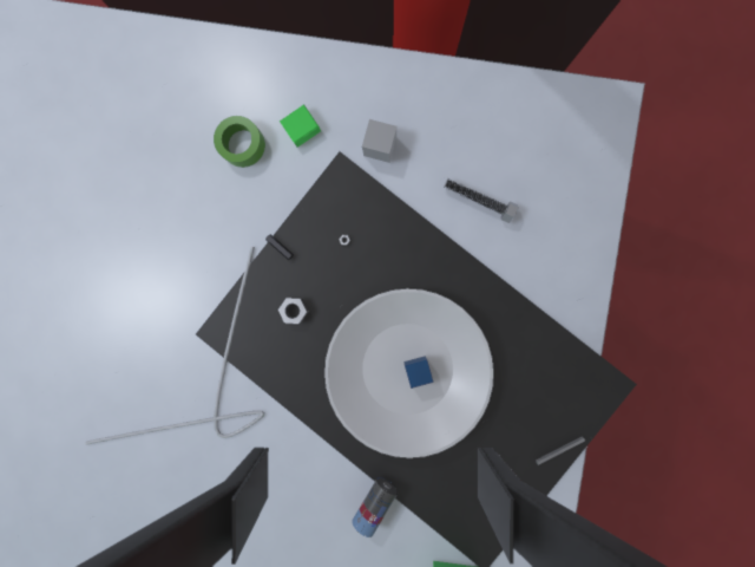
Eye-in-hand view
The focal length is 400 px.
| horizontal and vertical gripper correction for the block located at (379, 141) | right by 1 cm, up by 22 cm |
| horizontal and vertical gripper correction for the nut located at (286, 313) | left by 9 cm, up by 4 cm |
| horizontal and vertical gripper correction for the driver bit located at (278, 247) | left by 10 cm, up by 11 cm |
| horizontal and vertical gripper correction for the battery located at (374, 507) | right by 0 cm, down by 15 cm |
